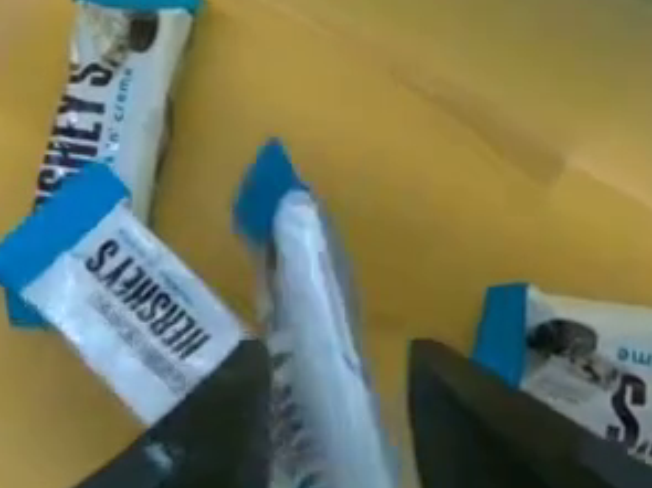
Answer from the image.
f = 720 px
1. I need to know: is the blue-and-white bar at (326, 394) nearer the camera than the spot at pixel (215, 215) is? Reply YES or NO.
YES
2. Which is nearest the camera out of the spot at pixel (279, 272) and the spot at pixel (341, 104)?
The spot at pixel (279, 272)
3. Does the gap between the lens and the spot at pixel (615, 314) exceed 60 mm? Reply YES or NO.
YES
